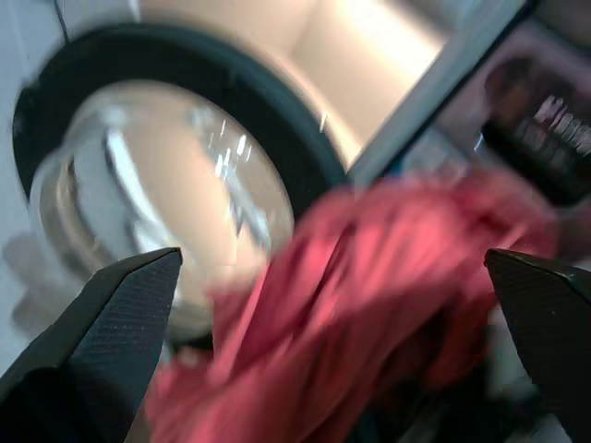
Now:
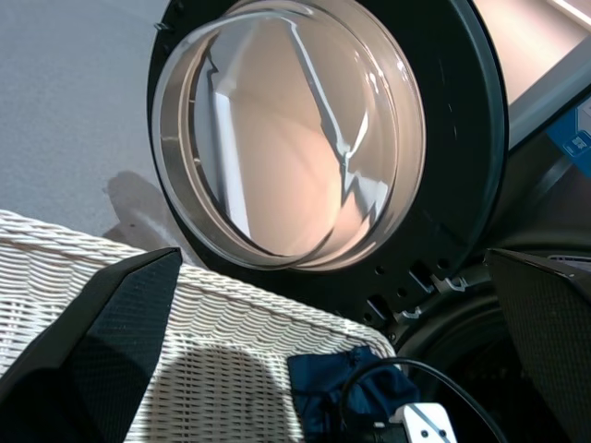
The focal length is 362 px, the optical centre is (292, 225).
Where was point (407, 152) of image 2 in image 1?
[276, 213]
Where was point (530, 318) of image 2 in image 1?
on the gripper
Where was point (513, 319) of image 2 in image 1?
on the gripper
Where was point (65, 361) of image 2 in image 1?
on the gripper
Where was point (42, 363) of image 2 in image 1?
on the gripper
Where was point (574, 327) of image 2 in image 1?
on the gripper
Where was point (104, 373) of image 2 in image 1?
on the gripper
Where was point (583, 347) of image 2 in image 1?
on the gripper
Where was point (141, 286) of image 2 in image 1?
on the gripper
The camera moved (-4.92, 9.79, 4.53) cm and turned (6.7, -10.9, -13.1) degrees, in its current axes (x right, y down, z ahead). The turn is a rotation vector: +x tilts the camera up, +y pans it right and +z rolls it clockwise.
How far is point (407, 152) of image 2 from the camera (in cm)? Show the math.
Same point in image 1: (276, 213)
Lens distortion: small
With the camera's turn undone = (276, 213) rotated by (-6.7, 10.9, 13.1) degrees = (343, 260)
Shift in y = 260 - 152 = 108 px
Pixels from centre = 260 - 225 = 35 px
Depth = (focal length · move down - pixels from centre · move ahead) / shift = (362 · 9.79 - 35 · 4.53) / 108 = (3543.98 - 158.55) / 108 = 3385.43 / 108 = 31.3 cm
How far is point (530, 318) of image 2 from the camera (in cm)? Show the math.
Same point in image 1: it moves with the camera, so can't triangulate
Estimated depth ≈ 9.1 cm
